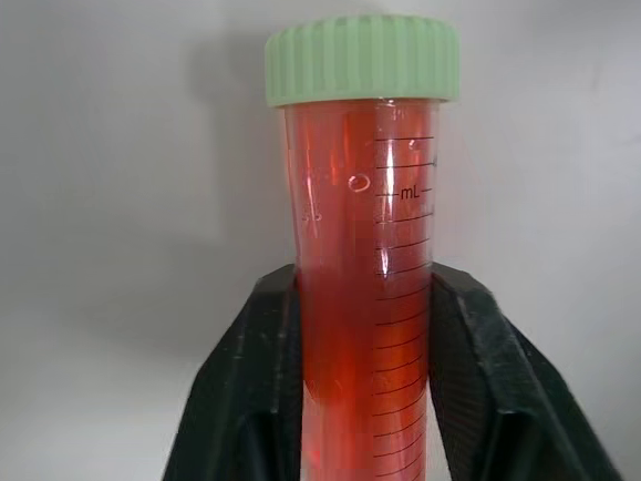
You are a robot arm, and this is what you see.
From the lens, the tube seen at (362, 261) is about 3.1 inches away.
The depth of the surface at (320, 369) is 3.5 inches.
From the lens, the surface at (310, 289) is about 3.4 inches away.
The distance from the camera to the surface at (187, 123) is 3.8 inches.
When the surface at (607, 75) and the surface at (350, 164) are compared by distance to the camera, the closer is the surface at (350, 164).
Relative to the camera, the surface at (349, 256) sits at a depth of 3.2 inches.
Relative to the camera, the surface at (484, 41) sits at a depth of 3.5 inches.
